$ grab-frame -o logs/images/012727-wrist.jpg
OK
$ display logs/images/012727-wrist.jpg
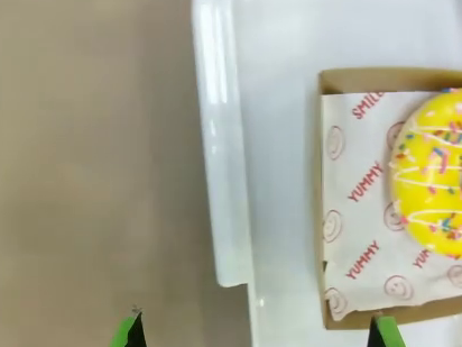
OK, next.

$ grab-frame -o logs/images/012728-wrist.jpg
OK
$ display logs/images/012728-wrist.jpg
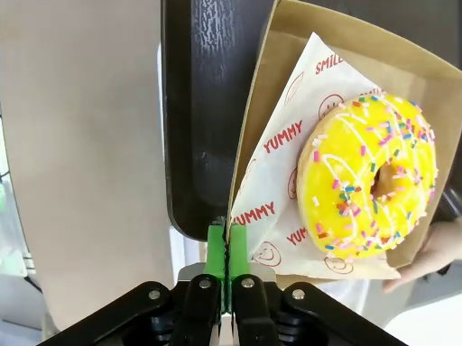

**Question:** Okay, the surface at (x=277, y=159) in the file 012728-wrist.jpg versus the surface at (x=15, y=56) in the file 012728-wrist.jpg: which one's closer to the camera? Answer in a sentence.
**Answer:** The nearer one is the surface at (x=277, y=159) in the file 012728-wrist.jpg.

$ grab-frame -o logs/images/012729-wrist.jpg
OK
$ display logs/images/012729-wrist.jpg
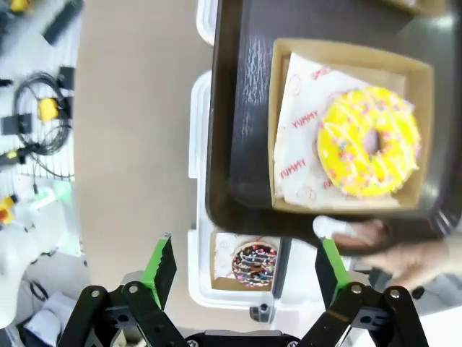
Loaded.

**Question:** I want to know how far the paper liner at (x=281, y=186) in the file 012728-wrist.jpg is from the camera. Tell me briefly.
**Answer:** 17 cm.

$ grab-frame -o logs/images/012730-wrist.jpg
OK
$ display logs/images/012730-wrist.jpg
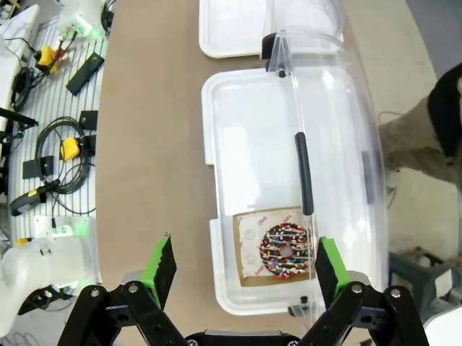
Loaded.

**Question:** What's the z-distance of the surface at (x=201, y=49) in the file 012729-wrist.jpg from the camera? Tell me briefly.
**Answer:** Estimated at 41 cm.

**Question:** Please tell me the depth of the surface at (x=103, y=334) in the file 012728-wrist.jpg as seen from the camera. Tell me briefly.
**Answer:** 8 cm from the camera.

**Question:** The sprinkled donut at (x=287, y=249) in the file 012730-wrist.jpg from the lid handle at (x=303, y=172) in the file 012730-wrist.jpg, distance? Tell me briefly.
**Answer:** About 19 cm.

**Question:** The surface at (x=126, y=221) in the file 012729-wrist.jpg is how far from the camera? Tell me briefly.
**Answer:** 49 cm or so.

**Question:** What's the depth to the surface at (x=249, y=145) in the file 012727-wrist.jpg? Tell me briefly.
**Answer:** About 21 cm.

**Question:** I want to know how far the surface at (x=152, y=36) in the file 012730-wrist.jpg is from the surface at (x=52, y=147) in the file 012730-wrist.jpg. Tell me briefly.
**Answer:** Just about 47 cm.

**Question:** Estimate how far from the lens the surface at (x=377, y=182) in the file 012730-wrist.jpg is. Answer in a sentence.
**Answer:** It's roughly 44 cm from the lens.

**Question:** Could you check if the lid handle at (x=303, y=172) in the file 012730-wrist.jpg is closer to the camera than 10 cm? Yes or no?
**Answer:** no

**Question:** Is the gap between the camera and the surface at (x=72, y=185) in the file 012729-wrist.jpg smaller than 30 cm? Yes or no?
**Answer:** no

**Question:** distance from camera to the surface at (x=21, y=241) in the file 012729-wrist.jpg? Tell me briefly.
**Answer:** Depth: 46 cm.

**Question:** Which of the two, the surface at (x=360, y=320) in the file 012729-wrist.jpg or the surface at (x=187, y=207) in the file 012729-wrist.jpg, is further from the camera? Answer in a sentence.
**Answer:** I think the surface at (x=187, y=207) in the file 012729-wrist.jpg.

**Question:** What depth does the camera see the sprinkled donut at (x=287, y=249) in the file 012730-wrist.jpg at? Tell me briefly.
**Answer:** 42 cm from the camera.

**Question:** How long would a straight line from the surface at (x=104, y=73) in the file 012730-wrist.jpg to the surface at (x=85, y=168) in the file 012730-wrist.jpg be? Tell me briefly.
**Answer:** Close to 27 cm.

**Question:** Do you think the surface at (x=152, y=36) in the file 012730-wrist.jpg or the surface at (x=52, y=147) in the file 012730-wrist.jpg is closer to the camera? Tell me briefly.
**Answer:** the surface at (x=152, y=36) in the file 012730-wrist.jpg

